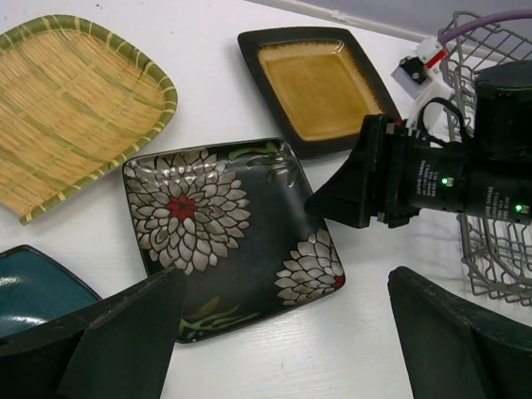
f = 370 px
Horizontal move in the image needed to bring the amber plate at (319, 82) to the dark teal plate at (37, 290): left.
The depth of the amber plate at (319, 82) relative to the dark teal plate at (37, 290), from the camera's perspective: farther.
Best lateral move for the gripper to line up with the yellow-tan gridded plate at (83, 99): left.
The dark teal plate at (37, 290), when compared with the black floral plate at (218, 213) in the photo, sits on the left.
